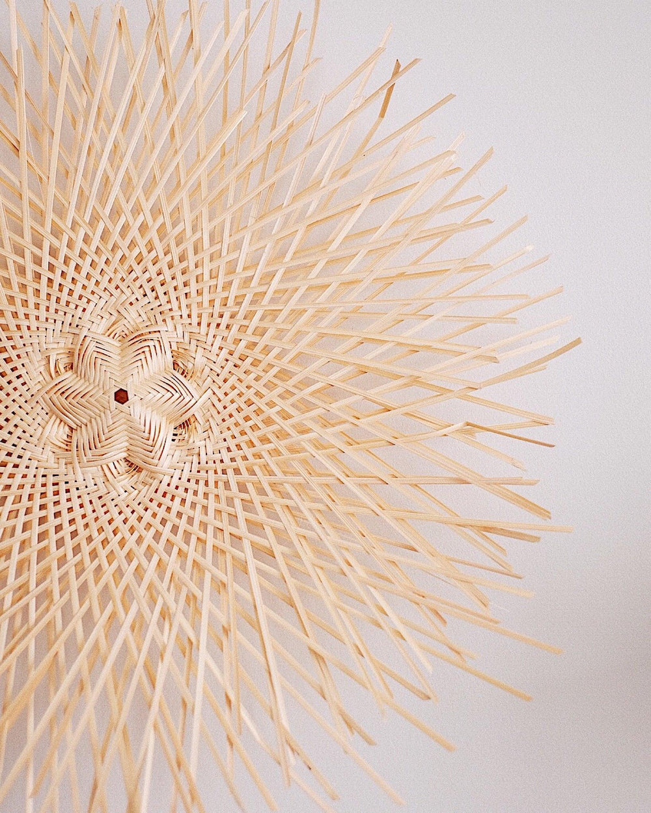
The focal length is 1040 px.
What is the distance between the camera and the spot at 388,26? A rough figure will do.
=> Roughly 78 centimeters
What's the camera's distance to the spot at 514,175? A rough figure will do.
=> Roughly 80 centimeters
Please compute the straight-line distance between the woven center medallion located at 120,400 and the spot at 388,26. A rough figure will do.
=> Roughly 34 centimeters
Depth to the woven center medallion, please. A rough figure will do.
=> Roughly 74 centimeters
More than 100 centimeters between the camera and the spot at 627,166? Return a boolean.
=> False
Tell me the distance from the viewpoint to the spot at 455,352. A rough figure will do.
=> Roughly 72 centimeters
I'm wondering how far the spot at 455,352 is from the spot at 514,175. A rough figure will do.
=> Roughly 17 centimeters
